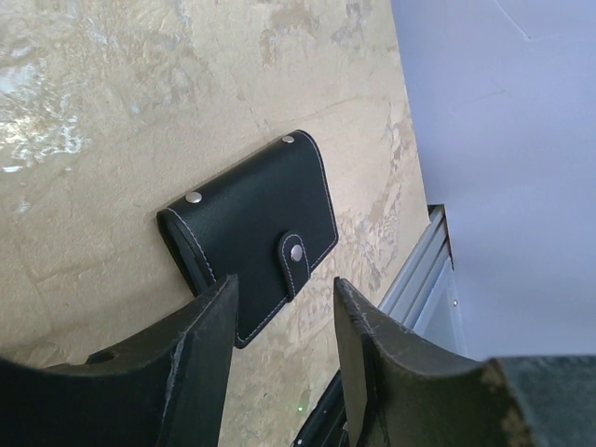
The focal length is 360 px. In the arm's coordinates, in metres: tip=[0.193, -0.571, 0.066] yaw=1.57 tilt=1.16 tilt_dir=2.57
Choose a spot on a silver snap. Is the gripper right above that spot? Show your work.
Silver snap: at (193, 197)
Going straight down, the gripper lands at: (205, 277)
Offset right in the image ≈ -0.018 m
Offset up in the image ≈ 0.037 m
Image right, in the arm's axes = (cos(yaw), sin(yaw)) = (cos(1.57), sin(1.57)) = (0.001, 1.000)
Image up, in the arm's axes = (-sin(yaw), cos(yaw)) = (-1.000, 0.001)
Move = offset right × image right + offset up × image up = -0.018 × (0.001, 1.000) + 0.037 × (-1.000, 0.001) = (-0.037, -0.018) m
New position = tip + move = (0.193, -0.571) + (-0.037, -0.018) = (0.156, -0.589) m
Length of the move = √((-0.037)² + (-0.018)²) = 0.041 m
Lined up (within 0.02 m)? 0.041 ≥ 0.02, so no
